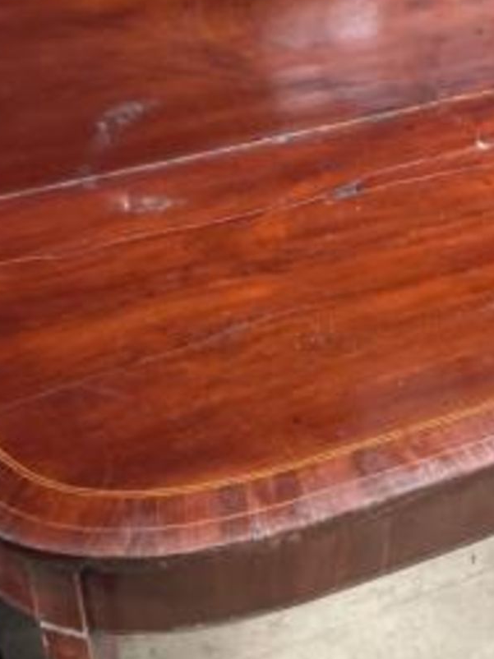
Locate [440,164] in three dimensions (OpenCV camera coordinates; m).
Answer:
(0.17, -0.15, 1.05)

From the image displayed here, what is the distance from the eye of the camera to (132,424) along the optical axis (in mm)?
828

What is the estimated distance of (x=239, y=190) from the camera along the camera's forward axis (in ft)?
3.35

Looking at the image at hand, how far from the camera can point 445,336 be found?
890mm

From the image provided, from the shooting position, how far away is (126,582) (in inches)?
31.2

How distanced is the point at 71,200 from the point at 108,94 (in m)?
0.09

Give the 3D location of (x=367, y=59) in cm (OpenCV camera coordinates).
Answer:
(11, -24, 107)

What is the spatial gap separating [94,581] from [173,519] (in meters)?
0.07

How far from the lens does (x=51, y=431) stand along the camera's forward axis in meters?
0.82

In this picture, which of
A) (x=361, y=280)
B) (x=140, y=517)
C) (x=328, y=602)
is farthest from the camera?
(x=328, y=602)

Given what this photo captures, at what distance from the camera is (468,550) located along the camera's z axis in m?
1.54

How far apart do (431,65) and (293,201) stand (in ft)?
0.69

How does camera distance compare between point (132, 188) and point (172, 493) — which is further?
point (132, 188)

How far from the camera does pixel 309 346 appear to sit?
0.88 meters

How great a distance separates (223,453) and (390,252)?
0.24 metres

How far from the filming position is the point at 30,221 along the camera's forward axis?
0.98 m

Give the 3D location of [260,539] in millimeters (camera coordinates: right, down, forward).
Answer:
(9, 133, 776)

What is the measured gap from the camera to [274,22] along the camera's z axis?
1.03 meters

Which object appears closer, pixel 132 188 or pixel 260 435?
pixel 260 435

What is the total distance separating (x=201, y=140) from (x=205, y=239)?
0.12m

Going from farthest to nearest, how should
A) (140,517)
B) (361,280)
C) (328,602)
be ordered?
1. (328,602)
2. (361,280)
3. (140,517)

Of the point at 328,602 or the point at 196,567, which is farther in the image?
the point at 328,602

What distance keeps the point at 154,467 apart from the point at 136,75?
0.36 metres
